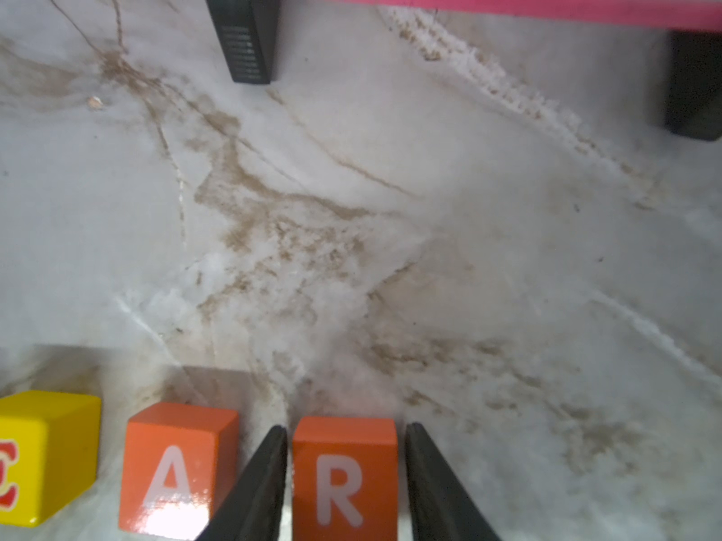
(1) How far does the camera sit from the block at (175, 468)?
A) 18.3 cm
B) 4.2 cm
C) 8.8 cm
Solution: C) 8.8 cm
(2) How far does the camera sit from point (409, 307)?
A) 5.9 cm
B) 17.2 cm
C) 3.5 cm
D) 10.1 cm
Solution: D) 10.1 cm
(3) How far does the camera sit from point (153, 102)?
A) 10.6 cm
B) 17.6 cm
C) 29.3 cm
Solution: A) 10.6 cm
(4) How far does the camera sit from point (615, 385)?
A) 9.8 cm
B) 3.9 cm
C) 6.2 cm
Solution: A) 9.8 cm
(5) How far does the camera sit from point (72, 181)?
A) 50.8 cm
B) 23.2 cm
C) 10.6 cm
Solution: C) 10.6 cm
